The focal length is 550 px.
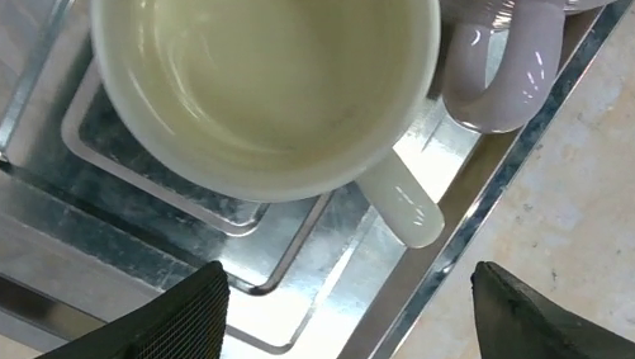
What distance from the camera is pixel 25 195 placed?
239 mm

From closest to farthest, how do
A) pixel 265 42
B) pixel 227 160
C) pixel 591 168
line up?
pixel 227 160, pixel 265 42, pixel 591 168

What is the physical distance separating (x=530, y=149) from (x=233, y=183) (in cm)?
14.6

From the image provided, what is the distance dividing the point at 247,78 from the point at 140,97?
8.3 centimetres

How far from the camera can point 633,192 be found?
0.821 feet

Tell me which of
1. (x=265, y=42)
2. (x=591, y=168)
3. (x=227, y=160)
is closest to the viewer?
(x=227, y=160)

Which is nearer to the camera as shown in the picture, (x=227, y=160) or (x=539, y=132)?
(x=227, y=160)

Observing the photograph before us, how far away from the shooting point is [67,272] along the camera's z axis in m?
0.247

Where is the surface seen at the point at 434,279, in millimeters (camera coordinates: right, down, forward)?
(55, 47, 252)

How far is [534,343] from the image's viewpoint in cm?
9.8

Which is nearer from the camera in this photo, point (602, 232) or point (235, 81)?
point (235, 81)

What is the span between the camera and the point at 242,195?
0.152 meters

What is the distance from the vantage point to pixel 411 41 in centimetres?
15.3

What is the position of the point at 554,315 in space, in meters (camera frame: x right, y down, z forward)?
(0.046, 0.026, 0.103)

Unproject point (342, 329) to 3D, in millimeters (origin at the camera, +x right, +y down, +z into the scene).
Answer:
(12, 72, 259)

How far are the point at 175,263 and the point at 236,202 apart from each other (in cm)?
4.0

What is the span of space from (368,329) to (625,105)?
0.157m

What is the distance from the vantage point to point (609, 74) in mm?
237

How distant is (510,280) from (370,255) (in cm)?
12.7

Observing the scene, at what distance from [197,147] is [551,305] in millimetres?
98

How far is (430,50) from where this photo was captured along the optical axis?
149 mm

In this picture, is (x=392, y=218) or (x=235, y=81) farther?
(x=235, y=81)

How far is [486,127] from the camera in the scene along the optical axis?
17.6 cm
